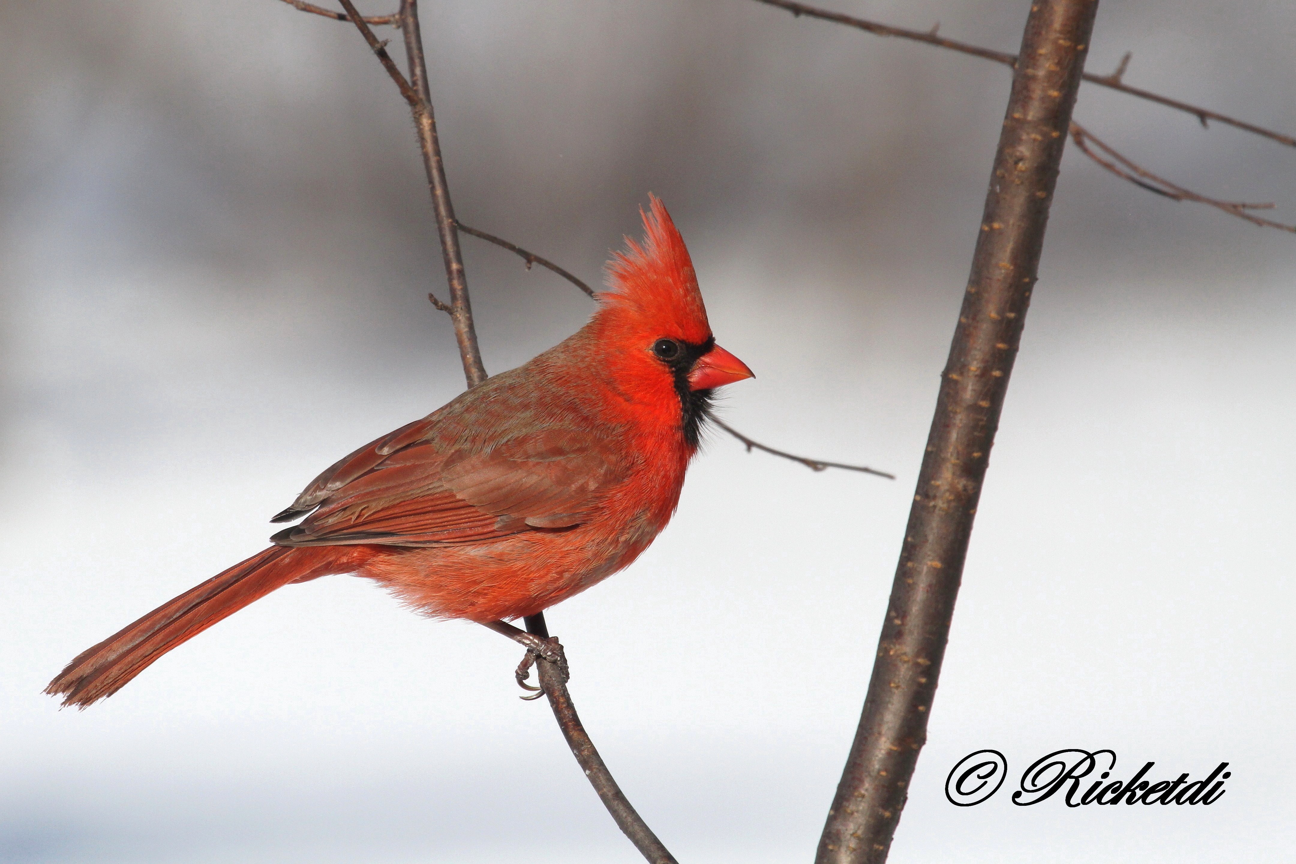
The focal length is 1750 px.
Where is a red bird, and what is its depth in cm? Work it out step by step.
Pixel: (491, 478)
Edge pixels: (82, 706), (719, 349)
Size in the image = √((719 - 82)² + (706 - 349)²) = 730 px
Physical size ≈ 20.0 cm
Depth = focal length × physical size / size in the image = 1750 × 20.0 / 730 = 47.9 cm
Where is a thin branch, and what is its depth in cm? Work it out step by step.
Pixel: (587, 289)
Edge pixels: (459, 223), (890, 479)
Size in the image = √((890 - 459)² + (479 - 223)²) = 501 px
Physical size ≈ 12.3 cm
Depth = focal length × physical size / size in the image = 1750 × 12.3 / 501 = 43.0 cm
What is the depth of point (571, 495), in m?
0.47
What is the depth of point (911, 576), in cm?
34.8
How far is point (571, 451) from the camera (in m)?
0.49
